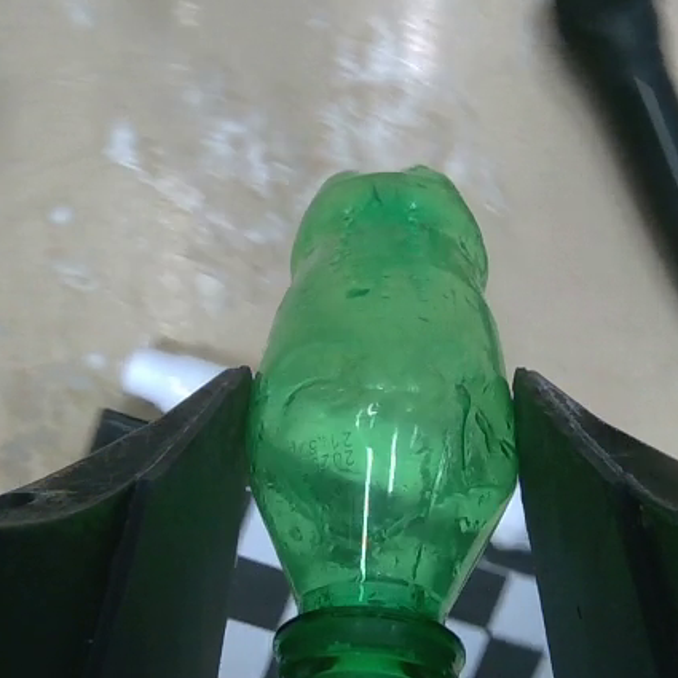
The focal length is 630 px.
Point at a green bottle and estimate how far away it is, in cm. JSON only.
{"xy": [380, 442], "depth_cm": 11.3}
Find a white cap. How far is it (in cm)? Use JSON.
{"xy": [160, 378], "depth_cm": 30.3}
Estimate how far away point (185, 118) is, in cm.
31.3
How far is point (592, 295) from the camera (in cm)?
33.9
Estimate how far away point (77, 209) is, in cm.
31.5
